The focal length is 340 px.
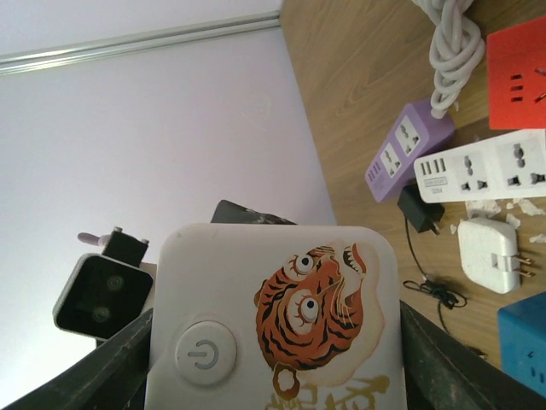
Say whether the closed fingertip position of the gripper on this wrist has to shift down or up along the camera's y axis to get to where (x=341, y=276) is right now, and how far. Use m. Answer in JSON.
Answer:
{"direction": "up", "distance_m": 0.017}

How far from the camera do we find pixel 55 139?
71.1 cm

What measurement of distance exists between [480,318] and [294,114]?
57.8 centimetres

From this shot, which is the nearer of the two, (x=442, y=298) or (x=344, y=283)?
(x=344, y=283)

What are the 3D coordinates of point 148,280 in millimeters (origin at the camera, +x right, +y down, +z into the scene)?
(-75, 44, 197)

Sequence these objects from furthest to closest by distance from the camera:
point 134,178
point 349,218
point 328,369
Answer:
point 134,178 > point 349,218 > point 328,369

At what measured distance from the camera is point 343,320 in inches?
2.88

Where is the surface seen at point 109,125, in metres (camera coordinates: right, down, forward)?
(-0.363, -0.177, 0.731)

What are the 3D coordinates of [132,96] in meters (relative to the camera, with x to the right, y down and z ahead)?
(-0.317, -0.245, 0.743)

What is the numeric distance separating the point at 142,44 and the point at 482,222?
0.749 meters

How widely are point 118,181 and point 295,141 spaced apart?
16.10 inches

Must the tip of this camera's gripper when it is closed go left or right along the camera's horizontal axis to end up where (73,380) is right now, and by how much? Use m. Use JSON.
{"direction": "left", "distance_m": 0.036}

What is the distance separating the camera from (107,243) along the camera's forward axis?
0.636ft

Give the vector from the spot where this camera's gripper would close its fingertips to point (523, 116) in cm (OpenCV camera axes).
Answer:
(14.6, -8.6, 9.9)

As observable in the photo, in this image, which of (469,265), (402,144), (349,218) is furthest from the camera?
(349,218)

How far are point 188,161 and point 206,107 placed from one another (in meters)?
0.135

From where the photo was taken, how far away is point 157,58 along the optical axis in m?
0.757

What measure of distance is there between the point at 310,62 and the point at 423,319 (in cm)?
64.2

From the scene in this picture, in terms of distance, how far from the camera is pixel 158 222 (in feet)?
2.404

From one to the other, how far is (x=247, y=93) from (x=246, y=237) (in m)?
0.758

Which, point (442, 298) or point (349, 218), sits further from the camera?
point (349, 218)

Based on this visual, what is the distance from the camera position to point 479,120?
0.973ft

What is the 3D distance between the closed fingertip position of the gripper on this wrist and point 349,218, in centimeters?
58.4

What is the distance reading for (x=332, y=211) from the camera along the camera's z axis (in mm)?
789

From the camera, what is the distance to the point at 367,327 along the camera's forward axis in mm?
73

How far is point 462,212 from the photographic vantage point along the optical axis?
34.8 cm

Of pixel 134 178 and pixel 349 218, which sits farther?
pixel 134 178
